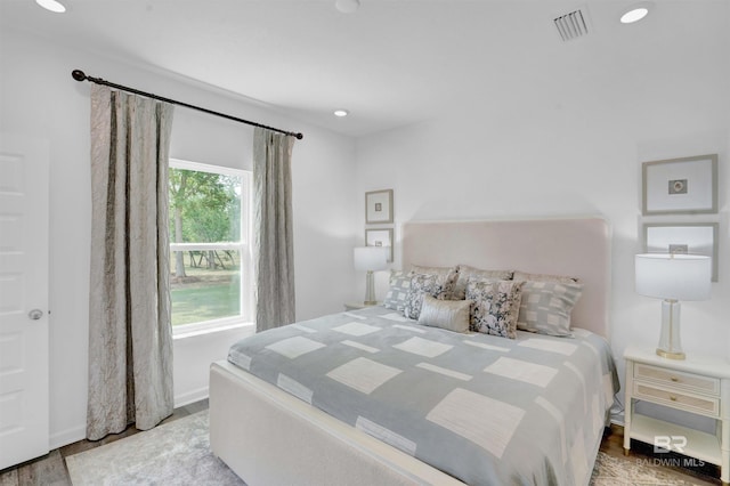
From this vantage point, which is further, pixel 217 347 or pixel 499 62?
pixel 217 347

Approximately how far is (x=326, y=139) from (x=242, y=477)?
3.27m

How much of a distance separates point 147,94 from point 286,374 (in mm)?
2231

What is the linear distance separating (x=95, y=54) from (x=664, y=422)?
4.59 meters

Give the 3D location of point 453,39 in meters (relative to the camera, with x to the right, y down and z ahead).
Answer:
(0.55, -1.26, 2.13)

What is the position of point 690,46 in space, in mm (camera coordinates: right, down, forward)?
(2058, -1243, 2176)

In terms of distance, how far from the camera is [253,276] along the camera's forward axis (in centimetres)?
333

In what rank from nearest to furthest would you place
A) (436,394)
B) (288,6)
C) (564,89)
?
(436,394)
(288,6)
(564,89)

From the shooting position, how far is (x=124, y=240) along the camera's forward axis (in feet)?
7.94

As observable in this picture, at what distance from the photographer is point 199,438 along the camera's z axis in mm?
2352

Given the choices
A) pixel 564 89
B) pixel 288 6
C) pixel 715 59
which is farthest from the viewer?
pixel 564 89

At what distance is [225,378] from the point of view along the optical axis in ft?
6.66

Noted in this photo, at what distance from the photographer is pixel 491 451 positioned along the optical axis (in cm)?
111

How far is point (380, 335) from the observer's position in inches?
90.4

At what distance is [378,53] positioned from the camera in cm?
230

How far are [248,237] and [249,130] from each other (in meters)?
1.02

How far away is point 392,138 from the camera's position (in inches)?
155

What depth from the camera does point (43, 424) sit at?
2139mm

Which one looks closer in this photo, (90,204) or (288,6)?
(288,6)

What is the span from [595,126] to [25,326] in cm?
412

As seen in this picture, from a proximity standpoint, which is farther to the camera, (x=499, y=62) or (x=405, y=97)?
(x=405, y=97)

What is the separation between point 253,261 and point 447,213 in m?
1.98

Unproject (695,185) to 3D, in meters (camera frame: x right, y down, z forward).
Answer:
(2.16, -0.38, 2.25)
